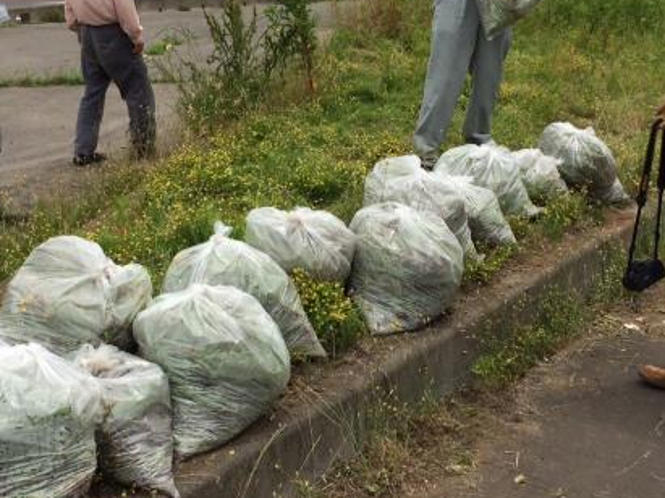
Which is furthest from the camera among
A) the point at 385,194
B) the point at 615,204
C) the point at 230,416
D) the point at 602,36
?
the point at 602,36

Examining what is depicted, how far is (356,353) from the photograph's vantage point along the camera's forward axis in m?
4.02

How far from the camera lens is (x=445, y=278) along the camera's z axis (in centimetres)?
425

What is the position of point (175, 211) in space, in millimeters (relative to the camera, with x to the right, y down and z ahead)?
(-838, -203, 5406)

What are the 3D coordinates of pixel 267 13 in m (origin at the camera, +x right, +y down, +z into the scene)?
(-0.52, -1.90, 8.18)

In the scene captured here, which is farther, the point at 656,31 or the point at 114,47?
the point at 656,31

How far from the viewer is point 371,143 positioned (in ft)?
23.5

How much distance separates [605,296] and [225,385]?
305 centimetres

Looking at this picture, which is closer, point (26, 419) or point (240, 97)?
point (26, 419)

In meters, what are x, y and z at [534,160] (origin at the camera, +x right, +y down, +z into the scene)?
(1.16, -0.51, 5.86)

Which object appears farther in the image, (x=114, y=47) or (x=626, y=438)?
(x=114, y=47)

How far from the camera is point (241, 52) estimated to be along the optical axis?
8.01 meters

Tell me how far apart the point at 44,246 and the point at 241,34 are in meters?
4.75

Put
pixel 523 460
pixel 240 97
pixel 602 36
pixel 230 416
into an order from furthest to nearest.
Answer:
pixel 602 36 → pixel 240 97 → pixel 523 460 → pixel 230 416

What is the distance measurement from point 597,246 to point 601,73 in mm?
5200

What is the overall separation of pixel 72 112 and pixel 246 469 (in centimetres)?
669

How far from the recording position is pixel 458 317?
14.7 feet

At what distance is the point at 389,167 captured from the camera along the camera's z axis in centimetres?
513

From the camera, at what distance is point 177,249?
492 centimetres

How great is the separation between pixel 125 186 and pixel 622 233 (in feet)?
9.99

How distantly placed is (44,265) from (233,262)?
0.66 m

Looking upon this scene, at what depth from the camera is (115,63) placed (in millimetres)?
7309

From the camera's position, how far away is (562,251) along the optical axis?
5.44 metres
